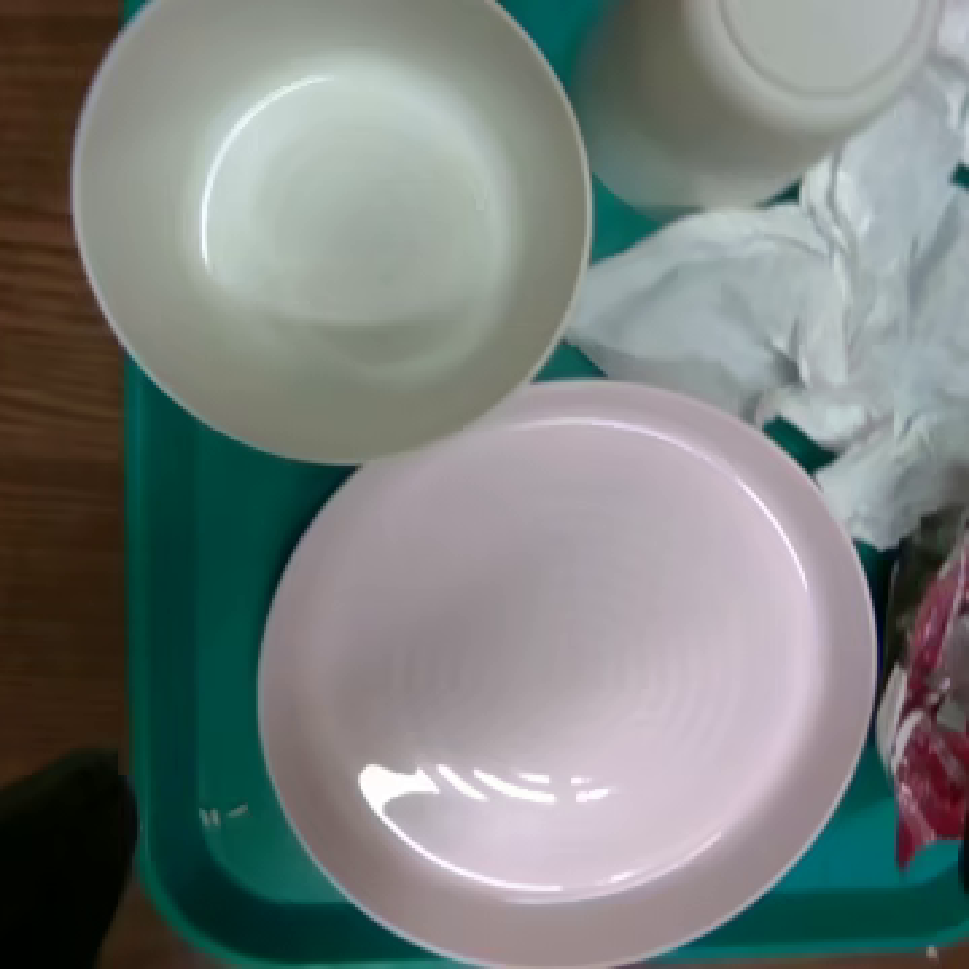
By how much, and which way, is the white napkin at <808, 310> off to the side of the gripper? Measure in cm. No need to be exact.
7 centimeters right
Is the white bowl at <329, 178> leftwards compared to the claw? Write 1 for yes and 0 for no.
1
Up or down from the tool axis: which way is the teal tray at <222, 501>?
down
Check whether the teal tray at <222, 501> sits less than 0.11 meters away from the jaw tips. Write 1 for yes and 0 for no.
0
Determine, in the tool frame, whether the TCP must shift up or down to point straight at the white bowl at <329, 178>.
up
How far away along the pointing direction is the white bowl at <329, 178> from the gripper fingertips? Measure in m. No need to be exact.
0.18 meters
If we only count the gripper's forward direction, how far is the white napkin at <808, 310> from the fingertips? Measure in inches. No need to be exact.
7 inches
